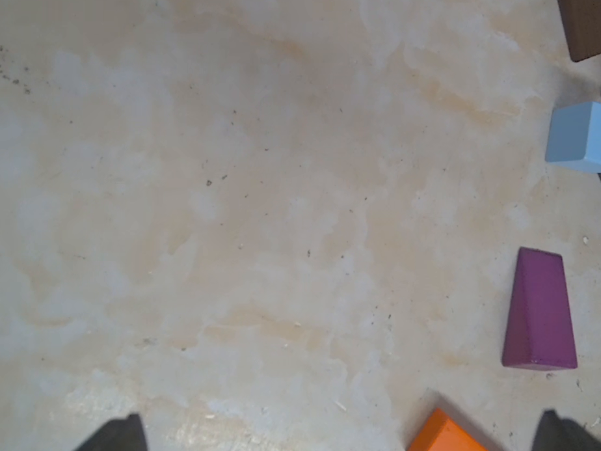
Q: Can you tell whether the purple block at (540, 345) is broader than 7 cm? (yes/no)
A: No.
Q: What is the longest measurement of the purple block at (540, 345)?
A: Estimated 6.1 cm.
Q: Estimate how far from the lens the purple block at (540, 345) is.
A: I'd say 23.1 cm.
